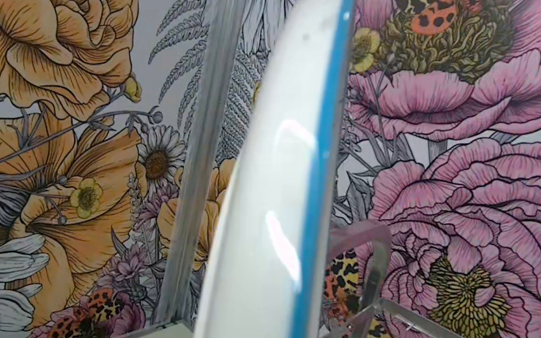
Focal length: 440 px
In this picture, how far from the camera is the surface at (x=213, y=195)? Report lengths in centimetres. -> Maybe 85.4 centimetres.
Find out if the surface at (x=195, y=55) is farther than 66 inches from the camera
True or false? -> false
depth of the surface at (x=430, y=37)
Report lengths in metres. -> Roughly 0.608 metres.
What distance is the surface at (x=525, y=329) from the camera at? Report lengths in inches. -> 21.4 inches from the camera.
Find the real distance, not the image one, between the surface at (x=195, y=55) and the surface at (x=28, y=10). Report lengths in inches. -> Looks like 11.7 inches.
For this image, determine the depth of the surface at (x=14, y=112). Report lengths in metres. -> Looks like 0.561 metres.
